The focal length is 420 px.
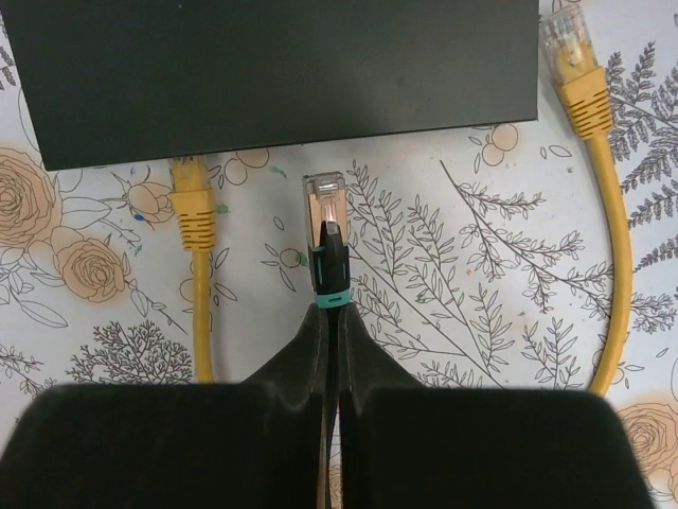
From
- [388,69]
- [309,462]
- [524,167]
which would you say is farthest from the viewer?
[524,167]

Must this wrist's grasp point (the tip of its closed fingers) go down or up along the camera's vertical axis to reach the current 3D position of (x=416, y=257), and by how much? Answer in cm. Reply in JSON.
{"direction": "up", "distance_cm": 2.0}

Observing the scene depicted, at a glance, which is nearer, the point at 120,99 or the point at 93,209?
the point at 120,99

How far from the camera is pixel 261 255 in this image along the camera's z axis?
0.167 metres

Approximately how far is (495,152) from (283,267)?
0.093 m

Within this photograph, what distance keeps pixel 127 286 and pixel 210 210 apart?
56 mm

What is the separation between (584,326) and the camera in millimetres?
174

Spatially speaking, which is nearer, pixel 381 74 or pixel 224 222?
pixel 381 74

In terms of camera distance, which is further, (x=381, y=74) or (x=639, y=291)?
(x=639, y=291)

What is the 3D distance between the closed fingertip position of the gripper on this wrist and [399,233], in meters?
0.041

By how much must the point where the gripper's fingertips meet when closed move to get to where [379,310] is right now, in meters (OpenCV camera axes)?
(0.018, 0.002, 0.023)

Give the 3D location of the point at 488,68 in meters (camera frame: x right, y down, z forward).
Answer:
(0.045, -0.058, 0.125)

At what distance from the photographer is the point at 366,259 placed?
0.167 metres

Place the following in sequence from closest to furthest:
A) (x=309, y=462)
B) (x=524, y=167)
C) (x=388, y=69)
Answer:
(x=309, y=462) → (x=388, y=69) → (x=524, y=167)

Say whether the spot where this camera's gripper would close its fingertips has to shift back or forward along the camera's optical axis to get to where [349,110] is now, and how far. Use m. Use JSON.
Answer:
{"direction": "back", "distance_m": 0.020}

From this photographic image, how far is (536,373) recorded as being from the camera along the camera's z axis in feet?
0.591

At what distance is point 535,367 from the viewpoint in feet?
0.588

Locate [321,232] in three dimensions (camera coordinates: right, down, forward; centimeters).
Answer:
(-0.5, -0.8, 12.8)

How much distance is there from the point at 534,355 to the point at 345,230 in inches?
4.23

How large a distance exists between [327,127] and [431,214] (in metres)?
0.056

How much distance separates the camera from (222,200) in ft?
0.529

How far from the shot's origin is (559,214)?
0.162 m

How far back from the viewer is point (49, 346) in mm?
177

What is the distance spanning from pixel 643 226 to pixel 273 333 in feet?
0.509

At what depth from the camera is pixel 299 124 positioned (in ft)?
0.426

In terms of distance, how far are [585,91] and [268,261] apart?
0.128 metres

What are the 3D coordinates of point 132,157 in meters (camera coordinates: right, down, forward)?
(-0.066, -0.033, 0.133)
